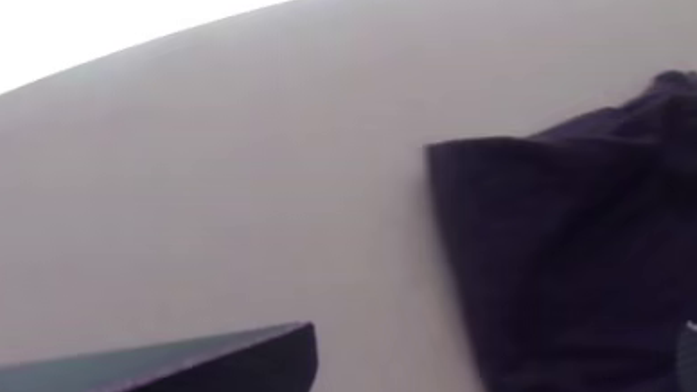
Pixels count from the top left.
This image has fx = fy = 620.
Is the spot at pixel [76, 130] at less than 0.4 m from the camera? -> yes
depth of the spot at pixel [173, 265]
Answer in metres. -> 0.30
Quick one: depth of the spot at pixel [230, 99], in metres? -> 0.35
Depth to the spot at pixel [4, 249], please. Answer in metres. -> 0.28
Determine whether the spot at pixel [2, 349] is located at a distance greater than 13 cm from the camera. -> yes
